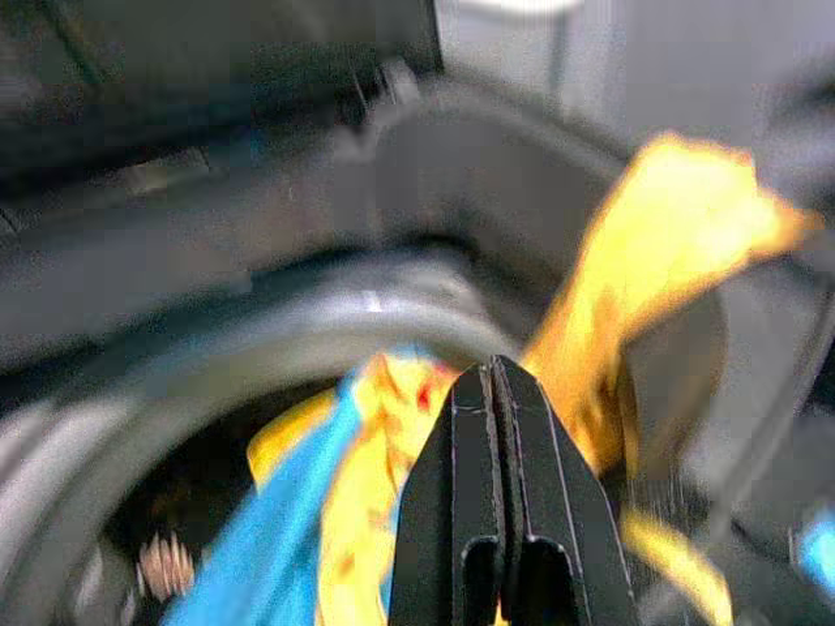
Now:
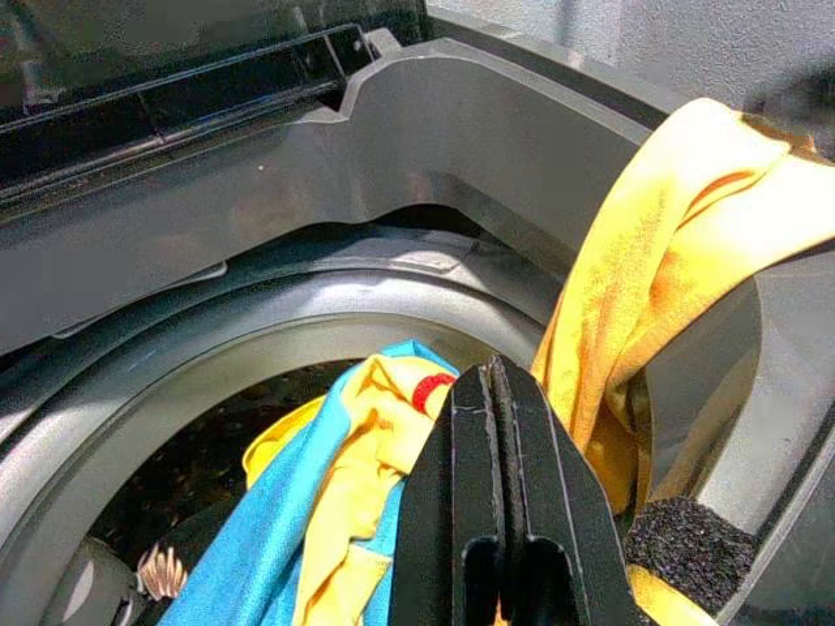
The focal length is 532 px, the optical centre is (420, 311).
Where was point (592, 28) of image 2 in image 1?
[576, 76]
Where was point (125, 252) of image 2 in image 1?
[170, 262]
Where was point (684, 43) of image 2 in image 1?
[657, 94]
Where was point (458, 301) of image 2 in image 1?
[459, 318]
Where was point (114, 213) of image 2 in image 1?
[164, 226]
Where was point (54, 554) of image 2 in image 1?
[74, 547]
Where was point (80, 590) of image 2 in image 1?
[94, 584]
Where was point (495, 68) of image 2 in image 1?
[502, 114]
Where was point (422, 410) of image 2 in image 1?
[430, 410]
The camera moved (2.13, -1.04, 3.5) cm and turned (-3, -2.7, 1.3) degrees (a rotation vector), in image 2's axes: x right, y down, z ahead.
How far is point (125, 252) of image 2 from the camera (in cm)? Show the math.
In image 1: (170, 262)
Lens distortion: small
Without the rotation = (170, 262) rotated by (3, 2.7, -1.3) degrees = (197, 240)
Parallax in x = 197 - 125 = 72 px
Pixels from centre = 197 - 420 = -223 px
Depth = (focal length * move right - pixels from centre * move ahead) / parallax = (532 * 2.13 - (-223) * 3.5) / 72 = (1133.16 - (-780.5)) / 72 = 1913.66 / 72 = 26.6 cm
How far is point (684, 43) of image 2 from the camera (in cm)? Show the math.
In image 1: (657, 94)
Lens distortion: small
Without the rotation = (657, 94) rotated by (3, 2.7, -1.3) degrees = (688, 49)
Parallax in y = 49 - 43 = 6 px, too small to triangulate
Depth ~ 55.7 cm
